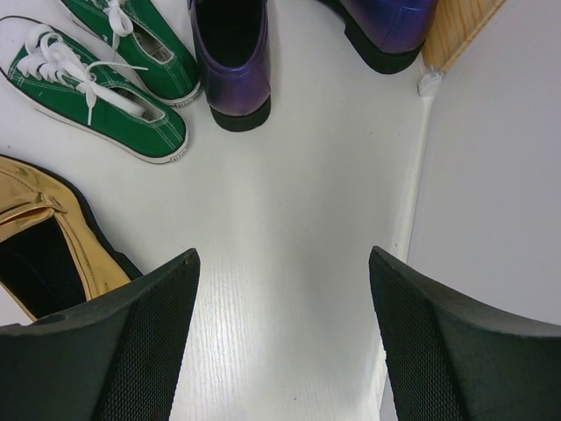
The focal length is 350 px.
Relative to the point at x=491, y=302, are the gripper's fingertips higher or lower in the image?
Higher
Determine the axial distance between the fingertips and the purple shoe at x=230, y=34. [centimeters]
~28.6 centimeters
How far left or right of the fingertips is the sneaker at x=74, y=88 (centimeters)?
Left 21.7 centimeters
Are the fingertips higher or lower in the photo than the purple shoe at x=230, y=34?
Lower
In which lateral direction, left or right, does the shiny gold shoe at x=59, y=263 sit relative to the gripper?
Left
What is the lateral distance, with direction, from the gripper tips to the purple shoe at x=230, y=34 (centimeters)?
Left 5.4 centimeters
